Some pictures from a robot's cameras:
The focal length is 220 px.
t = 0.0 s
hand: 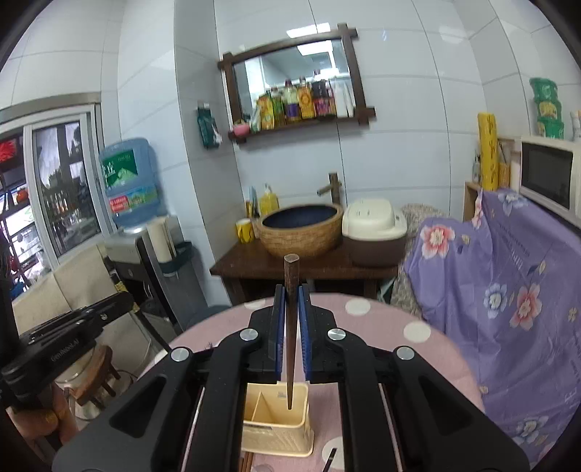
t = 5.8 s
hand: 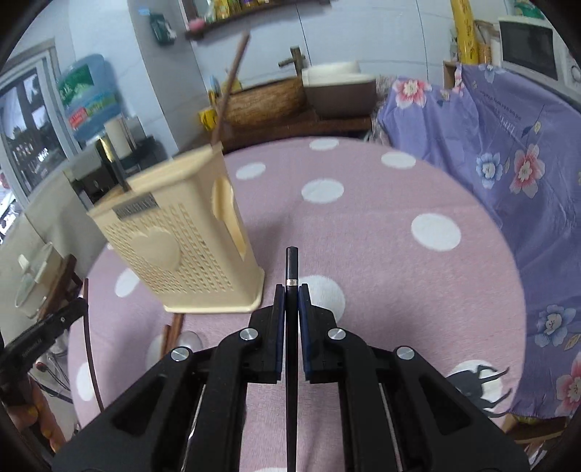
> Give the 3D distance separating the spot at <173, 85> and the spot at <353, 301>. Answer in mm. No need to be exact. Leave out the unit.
1112
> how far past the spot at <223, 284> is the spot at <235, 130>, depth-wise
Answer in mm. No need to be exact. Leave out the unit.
607
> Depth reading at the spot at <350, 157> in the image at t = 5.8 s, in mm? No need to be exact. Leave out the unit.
429
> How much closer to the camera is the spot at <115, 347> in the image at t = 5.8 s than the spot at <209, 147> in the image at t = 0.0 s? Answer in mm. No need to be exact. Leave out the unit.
728
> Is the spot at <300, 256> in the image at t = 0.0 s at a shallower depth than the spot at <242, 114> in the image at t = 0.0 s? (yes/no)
yes
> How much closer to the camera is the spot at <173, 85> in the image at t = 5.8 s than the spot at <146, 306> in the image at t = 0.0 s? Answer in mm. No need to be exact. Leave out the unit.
219
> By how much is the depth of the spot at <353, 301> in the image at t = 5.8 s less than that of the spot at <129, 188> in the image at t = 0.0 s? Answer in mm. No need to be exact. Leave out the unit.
534
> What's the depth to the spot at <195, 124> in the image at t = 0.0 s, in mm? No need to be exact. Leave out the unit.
867
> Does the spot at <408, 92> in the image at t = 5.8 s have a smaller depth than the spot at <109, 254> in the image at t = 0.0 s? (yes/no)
yes
